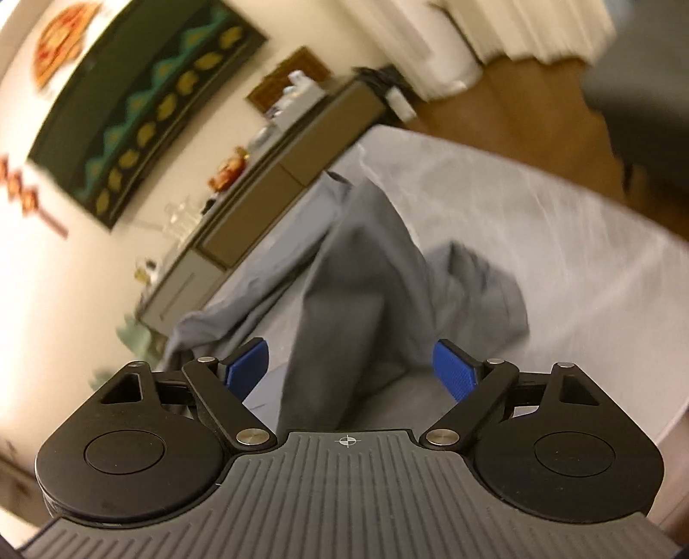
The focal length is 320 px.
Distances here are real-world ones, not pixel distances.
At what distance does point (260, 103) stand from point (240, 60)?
0.279m

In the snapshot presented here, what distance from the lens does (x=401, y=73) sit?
154.2 centimetres

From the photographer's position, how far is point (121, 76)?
107.4cm

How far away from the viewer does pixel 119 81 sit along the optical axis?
108.6 cm

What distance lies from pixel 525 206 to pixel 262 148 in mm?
1446

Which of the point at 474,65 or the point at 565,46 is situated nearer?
the point at 565,46

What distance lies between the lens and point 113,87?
3.557ft

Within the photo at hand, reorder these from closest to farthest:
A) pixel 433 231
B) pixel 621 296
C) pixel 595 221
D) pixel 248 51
1. pixel 621 296
2. pixel 595 221
3. pixel 433 231
4. pixel 248 51

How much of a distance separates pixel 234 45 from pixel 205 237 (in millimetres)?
1010

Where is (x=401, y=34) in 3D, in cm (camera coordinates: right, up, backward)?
(24.9, 120.6, -125.8)

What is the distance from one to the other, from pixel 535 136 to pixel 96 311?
2717mm

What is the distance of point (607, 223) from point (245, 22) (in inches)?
68.78

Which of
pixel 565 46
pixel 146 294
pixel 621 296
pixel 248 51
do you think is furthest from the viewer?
pixel 146 294

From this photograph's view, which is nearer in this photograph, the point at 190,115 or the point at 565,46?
the point at 565,46

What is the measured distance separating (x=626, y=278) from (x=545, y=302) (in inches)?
2.93

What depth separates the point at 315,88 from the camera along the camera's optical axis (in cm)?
127.1

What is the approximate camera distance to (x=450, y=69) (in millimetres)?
1401

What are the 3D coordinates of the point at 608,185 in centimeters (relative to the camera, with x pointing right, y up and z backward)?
(75.5, 26.4, -69.3)

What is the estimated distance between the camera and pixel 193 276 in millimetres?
1535

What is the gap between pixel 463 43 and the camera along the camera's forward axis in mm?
1358

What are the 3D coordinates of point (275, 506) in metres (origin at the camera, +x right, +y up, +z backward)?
(-0.013, -0.038, -0.041)

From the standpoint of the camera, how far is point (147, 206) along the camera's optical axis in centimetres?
156.7

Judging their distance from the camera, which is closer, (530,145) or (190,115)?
(530,145)
